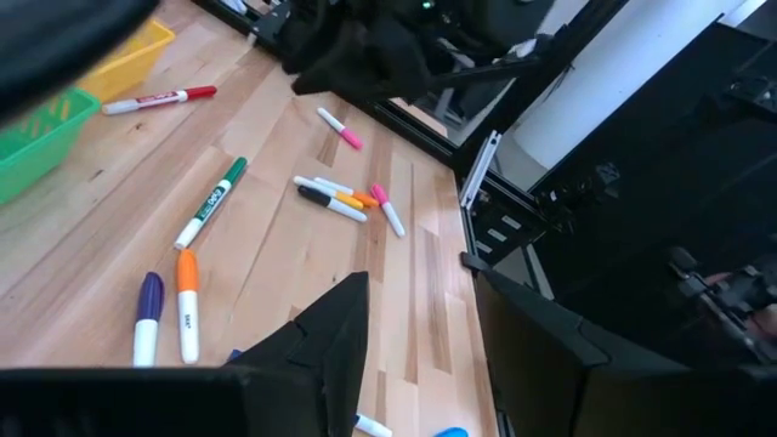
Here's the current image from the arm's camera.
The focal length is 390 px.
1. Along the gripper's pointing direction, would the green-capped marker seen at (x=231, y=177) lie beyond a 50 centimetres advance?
no
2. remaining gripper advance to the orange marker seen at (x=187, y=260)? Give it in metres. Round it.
0.17 metres from the fingertips.
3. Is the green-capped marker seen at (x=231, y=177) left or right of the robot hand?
The answer is left.
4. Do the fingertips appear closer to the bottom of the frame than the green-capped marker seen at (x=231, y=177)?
Yes.
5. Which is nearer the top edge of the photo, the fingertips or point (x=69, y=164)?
Point (x=69, y=164) is closer to the top edge than the fingertips.
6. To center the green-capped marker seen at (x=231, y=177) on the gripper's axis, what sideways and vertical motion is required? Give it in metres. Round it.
Move the gripper 0.17 metres to the left and 0.03 metres down.
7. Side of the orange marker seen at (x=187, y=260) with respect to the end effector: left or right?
Left, no doubt.
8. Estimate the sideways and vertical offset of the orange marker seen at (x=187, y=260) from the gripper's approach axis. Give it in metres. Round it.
The sideways and vertical offset from the gripper's axis to the orange marker seen at (x=187, y=260) is 0.16 metres to the left and 0.07 metres down.
